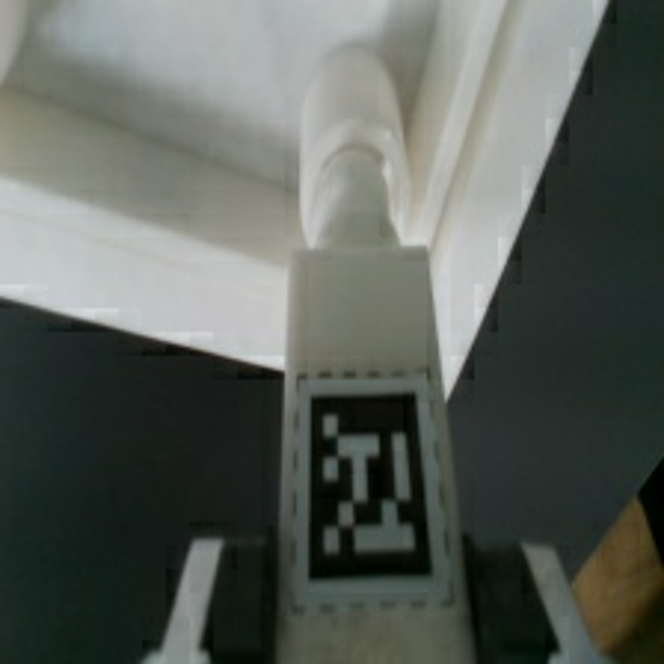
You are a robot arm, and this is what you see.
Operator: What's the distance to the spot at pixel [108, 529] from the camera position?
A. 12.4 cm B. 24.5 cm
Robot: B. 24.5 cm
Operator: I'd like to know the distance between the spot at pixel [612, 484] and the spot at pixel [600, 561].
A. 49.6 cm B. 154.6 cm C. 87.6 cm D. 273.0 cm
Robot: B. 154.6 cm
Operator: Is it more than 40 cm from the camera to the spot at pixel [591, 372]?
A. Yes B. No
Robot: B. No
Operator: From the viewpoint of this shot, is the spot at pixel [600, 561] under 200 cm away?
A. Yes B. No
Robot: A. Yes
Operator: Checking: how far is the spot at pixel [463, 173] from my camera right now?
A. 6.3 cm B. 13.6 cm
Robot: B. 13.6 cm
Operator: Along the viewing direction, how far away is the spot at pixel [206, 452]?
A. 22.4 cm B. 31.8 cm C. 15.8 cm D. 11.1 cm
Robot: A. 22.4 cm
